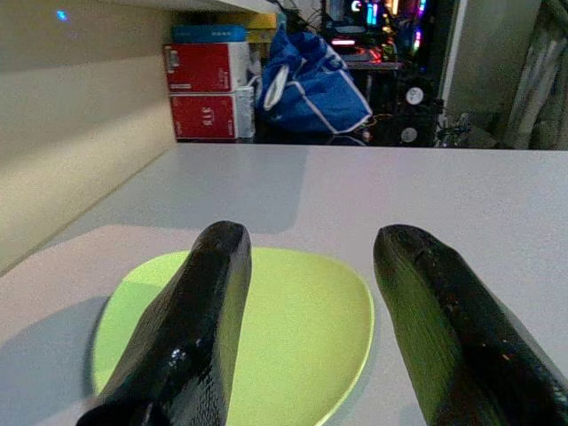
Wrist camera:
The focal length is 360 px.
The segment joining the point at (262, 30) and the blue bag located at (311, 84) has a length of 19.1 cm.
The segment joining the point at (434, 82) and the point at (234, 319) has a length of 126.3 cm.
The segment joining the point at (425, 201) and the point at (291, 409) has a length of 37.1 cm.
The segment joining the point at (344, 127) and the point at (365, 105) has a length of 7.3 cm.
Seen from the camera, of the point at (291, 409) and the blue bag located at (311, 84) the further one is the blue bag located at (311, 84).
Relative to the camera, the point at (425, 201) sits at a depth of 50.1 cm.
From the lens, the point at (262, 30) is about 87.2 cm away.
